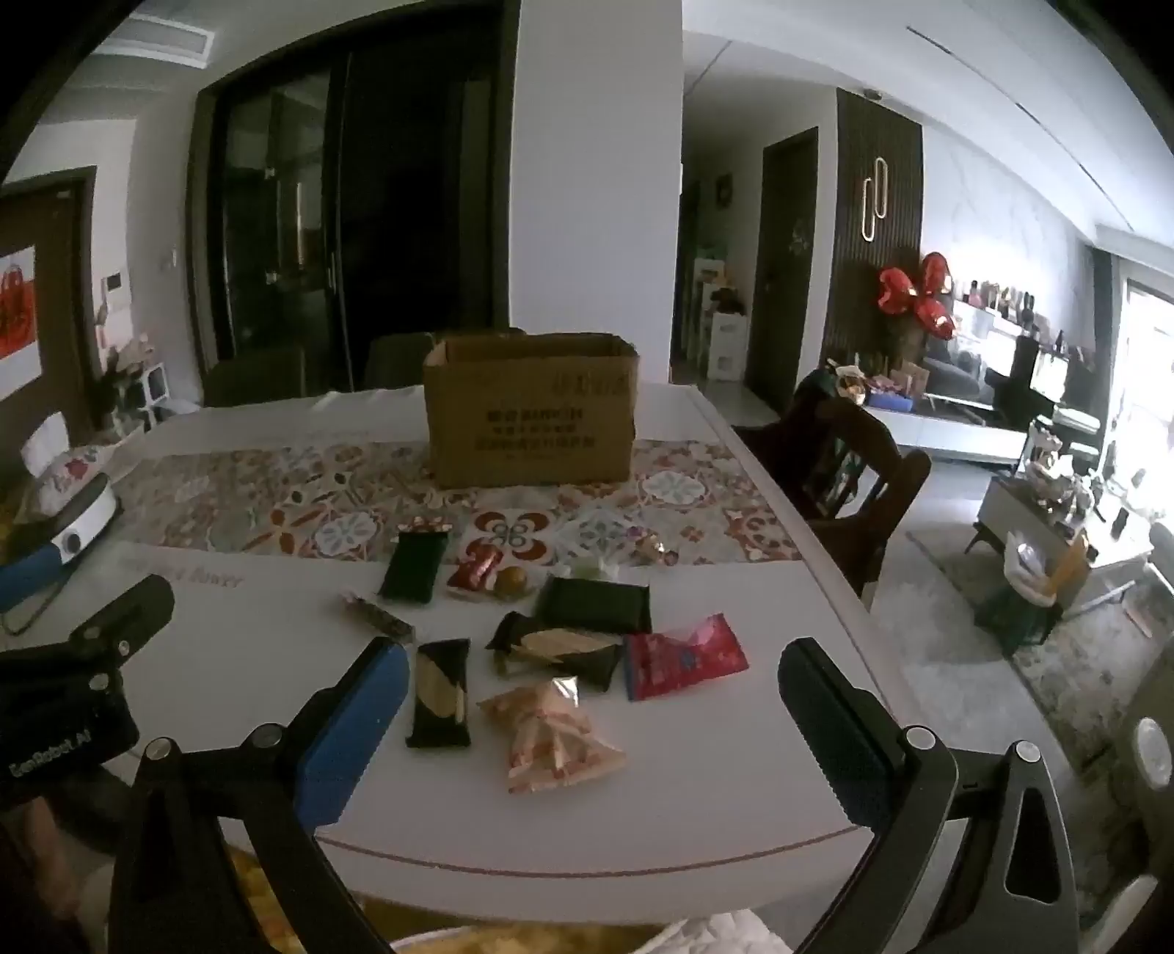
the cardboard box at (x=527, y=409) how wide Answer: I'd put it at 0.223 metres.
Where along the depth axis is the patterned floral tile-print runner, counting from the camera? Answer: About 0.481 metres from the camera.
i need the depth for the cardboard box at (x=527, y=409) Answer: About 0.467 metres from the camera.
